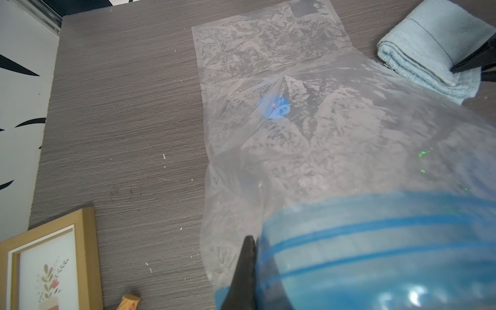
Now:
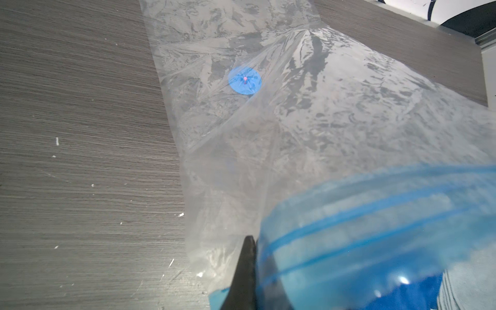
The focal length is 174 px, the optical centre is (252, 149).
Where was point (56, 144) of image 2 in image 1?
[164, 158]
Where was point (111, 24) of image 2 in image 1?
[175, 70]
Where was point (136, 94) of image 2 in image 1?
[202, 107]
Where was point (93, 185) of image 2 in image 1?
[192, 179]
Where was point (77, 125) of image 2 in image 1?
[172, 142]
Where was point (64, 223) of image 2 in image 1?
[182, 210]
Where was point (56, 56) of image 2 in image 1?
[150, 103]
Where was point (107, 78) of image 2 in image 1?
[182, 104]
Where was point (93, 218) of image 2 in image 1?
[199, 203]
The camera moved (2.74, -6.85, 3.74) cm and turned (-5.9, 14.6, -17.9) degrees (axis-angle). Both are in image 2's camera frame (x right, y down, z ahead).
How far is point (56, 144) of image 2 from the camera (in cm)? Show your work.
Match in image 1: (164, 158)
Lens distortion: small
With the camera's turn undone = (164, 158) rotated by (5.9, -14.6, 17.9) degrees = (103, 99)
Shift in x = 103 - 56 = 47 px
Pixels from centre = 103 - 252 = -149 px
Depth = (focal length * move right - pixels from centre * move ahead) / shift = (174 * 2.74 - (-149) * 3.74) / 47 = (476.76 - (-557.26)) / 47 = 1034.02 / 47 = 22.0 cm
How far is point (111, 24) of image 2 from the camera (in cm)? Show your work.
Match in image 1: (175, 70)
Lens distortion: small, but non-square pixels can throw off triangulation
Estimated depth ~ 25.3 cm
